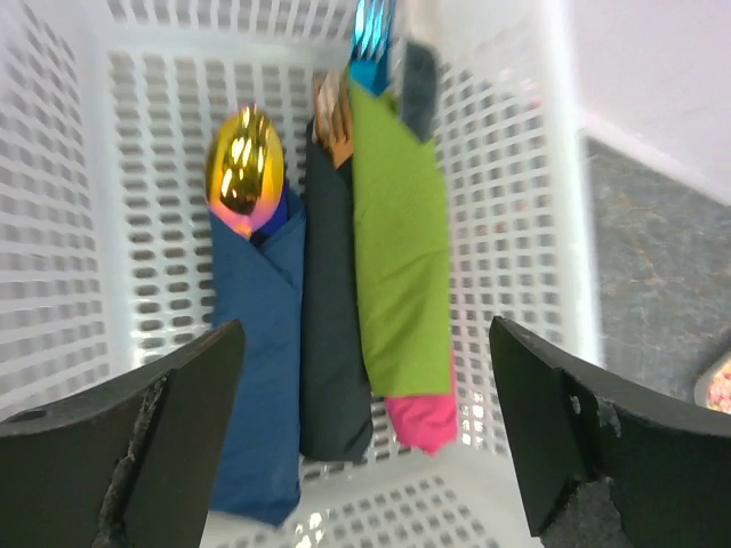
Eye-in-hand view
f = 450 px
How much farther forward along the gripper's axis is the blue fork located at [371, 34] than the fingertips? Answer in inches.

7.2 inches

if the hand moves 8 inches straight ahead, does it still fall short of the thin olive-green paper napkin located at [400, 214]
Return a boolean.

False

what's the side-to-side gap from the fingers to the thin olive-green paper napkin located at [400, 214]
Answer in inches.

0.7 inches to the right

